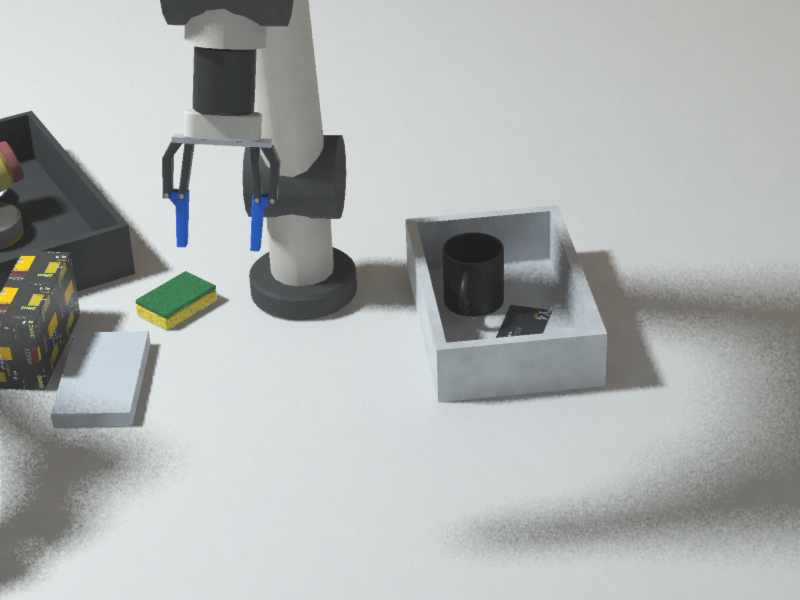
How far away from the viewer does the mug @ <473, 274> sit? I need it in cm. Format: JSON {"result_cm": 227}
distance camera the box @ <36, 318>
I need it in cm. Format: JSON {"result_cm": 217}
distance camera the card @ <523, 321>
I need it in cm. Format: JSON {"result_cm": 229}
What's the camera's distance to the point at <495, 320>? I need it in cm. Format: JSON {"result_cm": 230}
